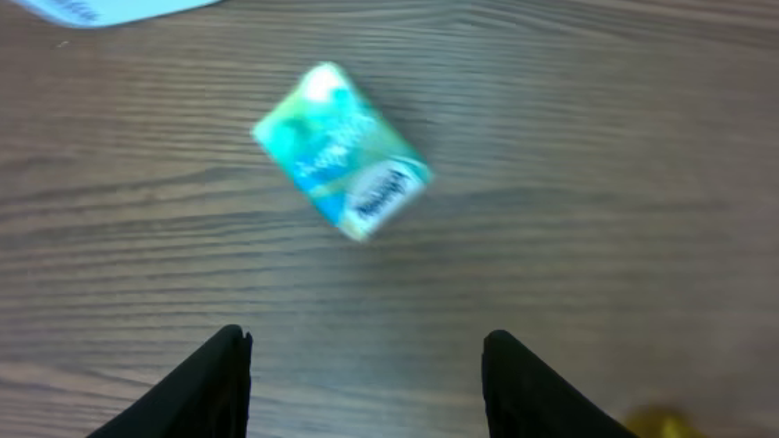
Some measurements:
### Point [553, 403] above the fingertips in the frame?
no

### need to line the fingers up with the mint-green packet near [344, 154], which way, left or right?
left

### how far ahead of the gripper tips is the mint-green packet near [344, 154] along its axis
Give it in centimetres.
11.6

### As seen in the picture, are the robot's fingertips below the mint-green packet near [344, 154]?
yes

